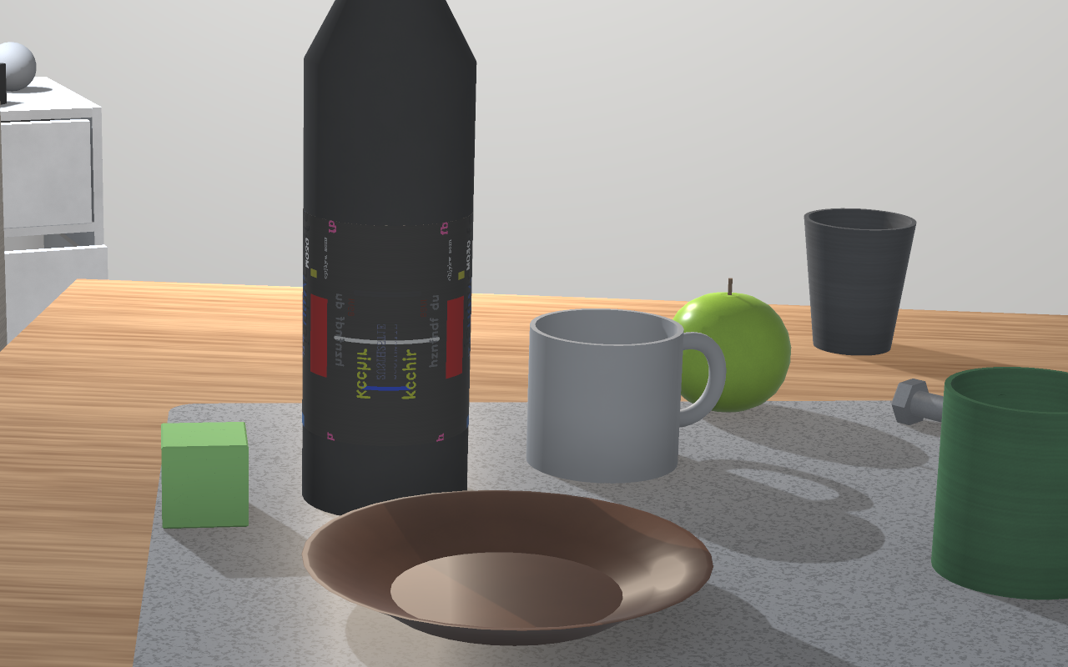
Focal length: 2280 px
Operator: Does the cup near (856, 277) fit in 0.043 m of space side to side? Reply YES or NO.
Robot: NO.
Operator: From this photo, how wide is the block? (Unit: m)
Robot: About 0.04 m.
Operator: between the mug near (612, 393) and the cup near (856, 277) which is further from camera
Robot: The cup.
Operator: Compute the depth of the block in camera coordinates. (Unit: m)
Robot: About 1.15 m.
